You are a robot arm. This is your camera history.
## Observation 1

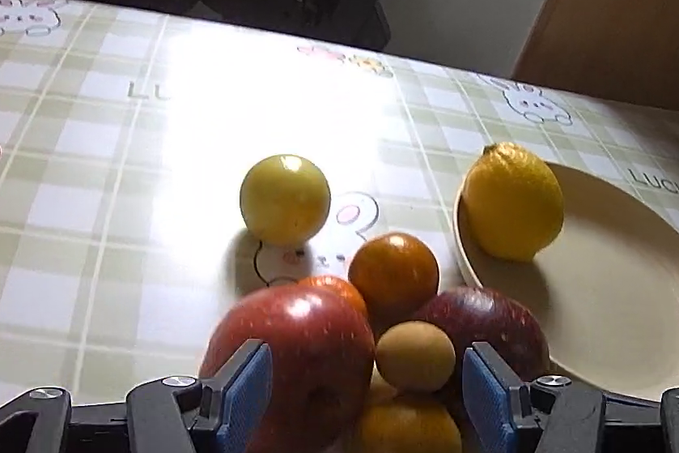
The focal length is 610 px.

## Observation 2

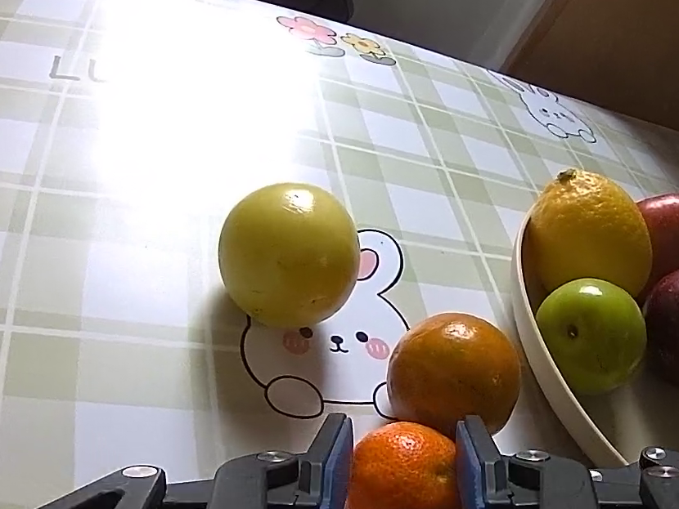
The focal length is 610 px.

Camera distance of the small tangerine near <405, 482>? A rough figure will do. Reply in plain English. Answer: Relative to the camera, the small tangerine near <405, 482> sits at a depth of 15 cm.
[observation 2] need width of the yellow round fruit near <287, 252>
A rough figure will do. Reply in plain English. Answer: The width across the yellow round fruit near <287, 252> works out to 4 cm.
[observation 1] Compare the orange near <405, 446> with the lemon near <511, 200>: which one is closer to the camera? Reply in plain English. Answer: Of the orange near <405, 446> and the lemon near <511, 200>, the camera is closer to the orange.
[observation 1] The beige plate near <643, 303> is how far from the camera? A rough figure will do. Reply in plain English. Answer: Seen from the camera, the beige plate near <643, 303> lies at a depth of 35 cm.
